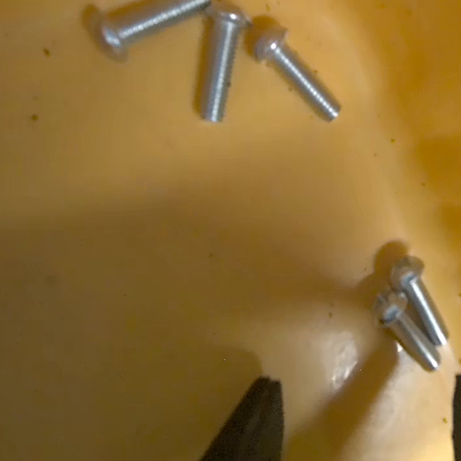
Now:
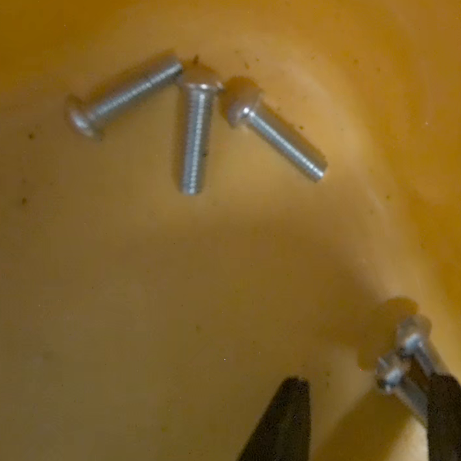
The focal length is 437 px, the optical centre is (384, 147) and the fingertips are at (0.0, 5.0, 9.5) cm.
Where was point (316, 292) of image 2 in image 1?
[325, 227]
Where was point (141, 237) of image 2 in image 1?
[158, 160]
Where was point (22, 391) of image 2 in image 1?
[24, 311]
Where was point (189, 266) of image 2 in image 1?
[204, 191]
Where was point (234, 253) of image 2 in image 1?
[249, 182]
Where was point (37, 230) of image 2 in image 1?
[49, 145]
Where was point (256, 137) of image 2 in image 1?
[275, 74]
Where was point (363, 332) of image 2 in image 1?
[364, 269]
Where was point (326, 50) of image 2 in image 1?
[349, 1]
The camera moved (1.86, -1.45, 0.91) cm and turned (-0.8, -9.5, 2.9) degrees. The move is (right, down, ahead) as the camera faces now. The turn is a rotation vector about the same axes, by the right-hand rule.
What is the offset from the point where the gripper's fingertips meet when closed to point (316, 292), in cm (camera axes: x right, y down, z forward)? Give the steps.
Same point in image 1: (325, 227)
Lens distortion: small
With the camera's turn undone = (325, 227) rotated by (0.8, 9.5, -2.9) degrees = (402, 221)
Disparity in x = 402 - 316 = 86 px
Pixels from centre = 402 - 384 = 18 px
Depth = (focal length * move right - pixels from centre * move ahead) / disparity = (437 * 1.86 - 18 * 0.91) / 86 = (812.82 - 16.38) / 86 = 796.44 / 86 = 9.3 cm
Right of the camera: about -1.4 cm
Down from the camera: about 2.9 cm
From the fingertips = (right, down, depth) - fingertips = (-1.4, 2.9, 9.3) - (0.0, 5.0, 9.5) = (-1.4, -2.1, -0.2) cm
Between the fingers? no
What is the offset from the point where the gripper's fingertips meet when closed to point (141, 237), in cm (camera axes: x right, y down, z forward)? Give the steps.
Same point in image 1: (158, 160)
Lens distortion: small
With the camera's turn undone = (158, 160) rotated by (0.8, 9.5, -2.9) degrees = (244, 162)
Disparity in x = 244 - 141 = 103 px
Pixels from centre = 244 - 384 = -140 px
Depth = (focal length * move right - pixels from centre * move ahead) / disparity = (437 * 1.86 - (-140) * 0.91) / 103 = (812.82 - (-127.4)) / 103 = 940.22 / 103 = 9.1 cm
Right of the camera = (x - centre x) * depth / focal length = (141 - 384) * 9.1 / 437 = -5.1 cm
Down from the camera = (y - centre y) * depth / focal length = (237 - 147) * 9.1 / 437 = 1.9 cm
From the fingertips = (right, down, depth) - fingertips = (-5.1, 1.9, 9.1) - (0.0, 5.0, 9.5) = (-5.1, -3.1, -0.4) cm
Between the fingers? no
